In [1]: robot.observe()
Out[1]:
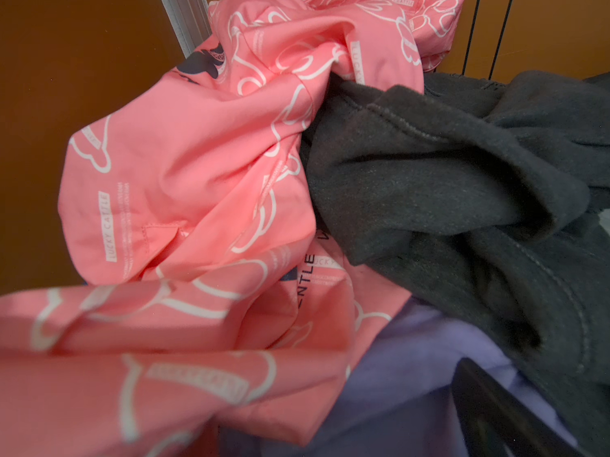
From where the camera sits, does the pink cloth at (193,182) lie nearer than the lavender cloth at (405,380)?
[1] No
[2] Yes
[1] No
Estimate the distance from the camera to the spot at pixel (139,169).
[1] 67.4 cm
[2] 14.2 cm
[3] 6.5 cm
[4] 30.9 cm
[2] 14.2 cm
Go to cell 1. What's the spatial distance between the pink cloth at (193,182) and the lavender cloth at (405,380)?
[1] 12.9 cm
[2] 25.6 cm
[1] 12.9 cm
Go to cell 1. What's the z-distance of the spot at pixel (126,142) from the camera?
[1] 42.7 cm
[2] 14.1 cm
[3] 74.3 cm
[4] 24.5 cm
[2] 14.1 cm
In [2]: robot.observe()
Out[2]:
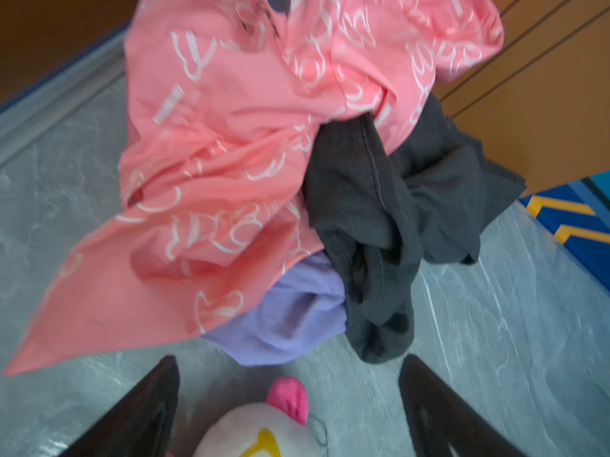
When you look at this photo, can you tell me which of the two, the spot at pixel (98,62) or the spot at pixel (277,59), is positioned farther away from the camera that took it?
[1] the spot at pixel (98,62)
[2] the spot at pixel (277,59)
[1] the spot at pixel (98,62)
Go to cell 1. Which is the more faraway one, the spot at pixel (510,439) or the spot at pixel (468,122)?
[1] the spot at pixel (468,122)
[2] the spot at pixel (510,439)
[1] the spot at pixel (468,122)
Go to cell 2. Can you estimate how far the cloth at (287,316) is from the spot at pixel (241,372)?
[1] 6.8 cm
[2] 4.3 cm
[1] 6.8 cm
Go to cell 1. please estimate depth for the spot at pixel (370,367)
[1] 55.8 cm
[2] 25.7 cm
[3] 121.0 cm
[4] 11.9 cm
[4] 11.9 cm
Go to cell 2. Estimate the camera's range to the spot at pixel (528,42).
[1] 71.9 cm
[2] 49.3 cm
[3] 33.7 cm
[3] 33.7 cm
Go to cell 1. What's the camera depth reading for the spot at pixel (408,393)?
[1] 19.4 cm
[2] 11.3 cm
[2] 11.3 cm
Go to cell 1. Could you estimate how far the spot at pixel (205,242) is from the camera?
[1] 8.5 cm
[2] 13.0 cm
[2] 13.0 cm
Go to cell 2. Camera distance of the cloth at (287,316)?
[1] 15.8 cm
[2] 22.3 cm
[2] 22.3 cm
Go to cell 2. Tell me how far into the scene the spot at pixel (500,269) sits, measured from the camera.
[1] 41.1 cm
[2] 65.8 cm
[1] 41.1 cm
